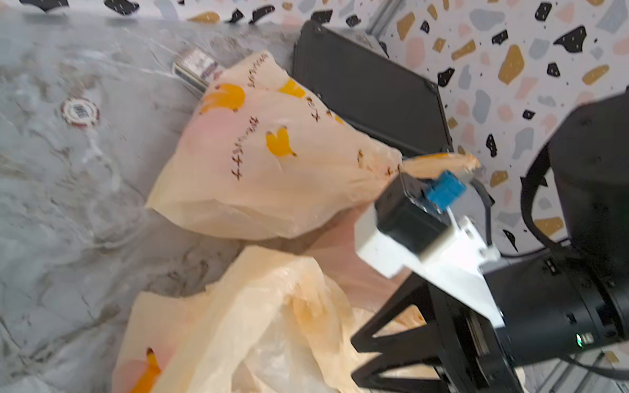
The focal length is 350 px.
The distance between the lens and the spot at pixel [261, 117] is 375 millimeters.
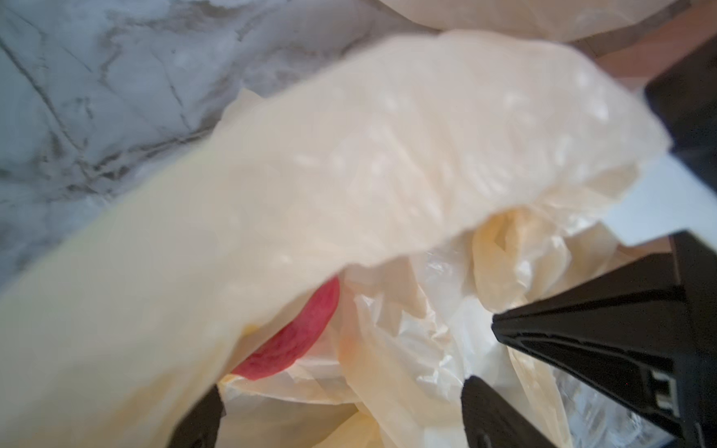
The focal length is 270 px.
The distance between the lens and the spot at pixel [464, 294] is 203 millimeters.
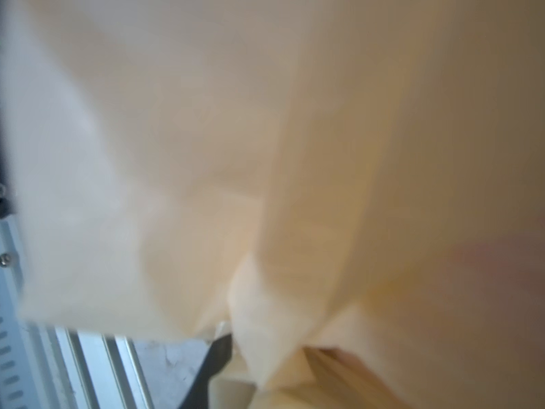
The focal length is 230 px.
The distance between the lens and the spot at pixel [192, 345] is 146 millimeters.
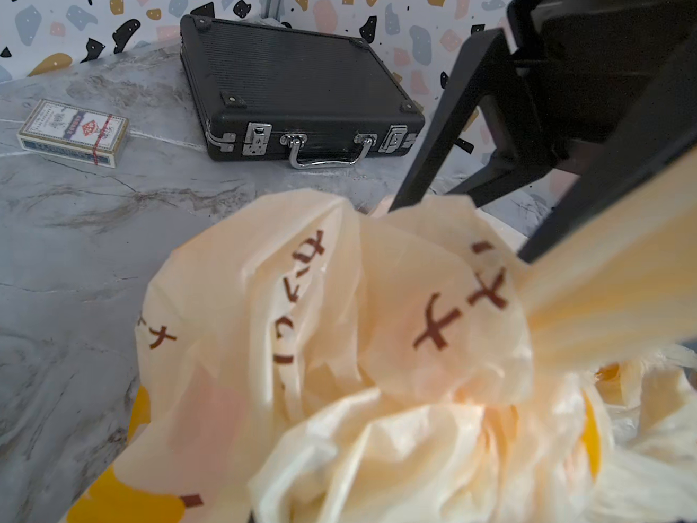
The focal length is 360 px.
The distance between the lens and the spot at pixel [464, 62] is 144 millimeters.
